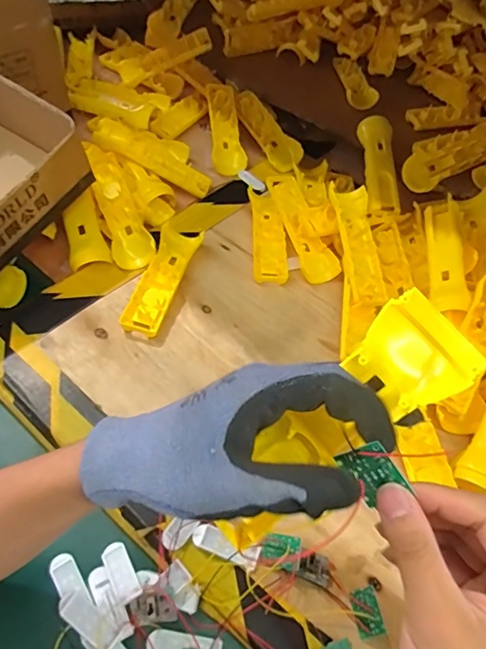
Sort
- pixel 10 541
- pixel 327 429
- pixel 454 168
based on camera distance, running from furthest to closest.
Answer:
pixel 454 168 → pixel 10 541 → pixel 327 429

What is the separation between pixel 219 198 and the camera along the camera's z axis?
0.695 metres

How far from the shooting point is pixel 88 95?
2.610 feet

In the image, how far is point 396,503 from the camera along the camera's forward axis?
0.221 m

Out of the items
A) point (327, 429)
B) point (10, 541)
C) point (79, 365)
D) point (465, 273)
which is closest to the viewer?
point (327, 429)

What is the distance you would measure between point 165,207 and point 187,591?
1.510 feet

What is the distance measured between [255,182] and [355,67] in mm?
323

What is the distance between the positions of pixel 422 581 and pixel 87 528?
1.048 ft

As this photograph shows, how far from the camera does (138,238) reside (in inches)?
23.90

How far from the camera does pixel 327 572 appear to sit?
41.1 centimetres

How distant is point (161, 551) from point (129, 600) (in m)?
0.043

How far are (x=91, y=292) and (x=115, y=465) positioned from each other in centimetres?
35.4

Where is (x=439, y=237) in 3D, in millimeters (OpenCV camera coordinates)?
(244, -107, 599)

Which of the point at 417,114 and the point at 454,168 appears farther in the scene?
the point at 417,114

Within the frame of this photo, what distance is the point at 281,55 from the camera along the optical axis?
0.876m

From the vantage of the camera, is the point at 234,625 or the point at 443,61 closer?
the point at 234,625

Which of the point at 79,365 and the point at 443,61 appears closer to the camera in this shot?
the point at 79,365

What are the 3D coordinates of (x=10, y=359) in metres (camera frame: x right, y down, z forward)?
(-0.241, 0.036, 0.510)

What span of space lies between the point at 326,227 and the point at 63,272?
330 mm

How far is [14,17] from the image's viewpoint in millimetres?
608

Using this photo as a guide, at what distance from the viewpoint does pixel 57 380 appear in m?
0.497

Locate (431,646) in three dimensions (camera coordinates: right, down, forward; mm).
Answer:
(79, 136, 199)

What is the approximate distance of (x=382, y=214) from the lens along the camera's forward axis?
0.664 m
